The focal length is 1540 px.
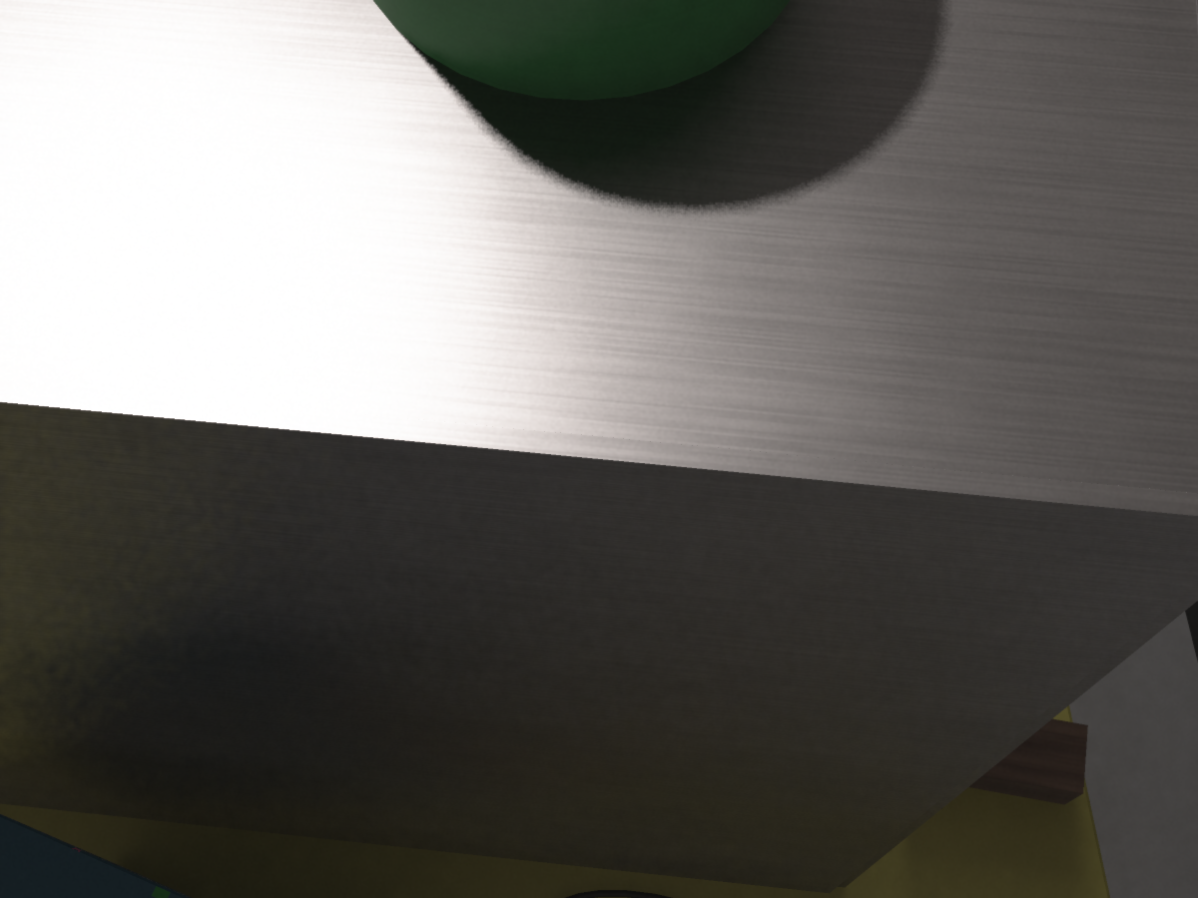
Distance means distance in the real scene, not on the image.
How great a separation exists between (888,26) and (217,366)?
13.8 centimetres

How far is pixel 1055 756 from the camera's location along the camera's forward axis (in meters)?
0.74

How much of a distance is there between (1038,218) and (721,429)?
7.0 cm

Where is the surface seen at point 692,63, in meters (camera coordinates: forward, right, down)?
(0.279, 0.017, -0.070)

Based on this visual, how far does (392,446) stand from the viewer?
0.849ft

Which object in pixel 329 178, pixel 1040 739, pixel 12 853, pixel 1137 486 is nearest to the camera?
pixel 1137 486

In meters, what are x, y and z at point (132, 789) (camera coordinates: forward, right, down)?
(0.672, -0.204, 0.149)

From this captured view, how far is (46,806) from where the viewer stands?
75.9cm

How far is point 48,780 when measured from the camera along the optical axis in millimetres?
674

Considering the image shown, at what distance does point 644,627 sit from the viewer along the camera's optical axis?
345mm

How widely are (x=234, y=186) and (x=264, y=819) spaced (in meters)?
0.50

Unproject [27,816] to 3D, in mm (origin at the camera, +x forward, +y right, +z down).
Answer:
(766, -285, 183)

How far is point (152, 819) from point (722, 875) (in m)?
0.28

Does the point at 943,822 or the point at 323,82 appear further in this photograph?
the point at 943,822

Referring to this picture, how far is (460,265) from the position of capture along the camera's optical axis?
268 mm

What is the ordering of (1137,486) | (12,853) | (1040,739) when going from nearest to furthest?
(1137,486)
(12,853)
(1040,739)

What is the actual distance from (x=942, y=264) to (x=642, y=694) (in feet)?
0.58

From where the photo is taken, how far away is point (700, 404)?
258 millimetres

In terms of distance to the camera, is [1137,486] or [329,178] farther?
[329,178]

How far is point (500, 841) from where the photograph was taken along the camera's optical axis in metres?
0.70

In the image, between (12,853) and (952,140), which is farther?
(12,853)

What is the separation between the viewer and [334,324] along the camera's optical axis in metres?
0.26

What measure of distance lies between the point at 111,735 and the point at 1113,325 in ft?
1.34
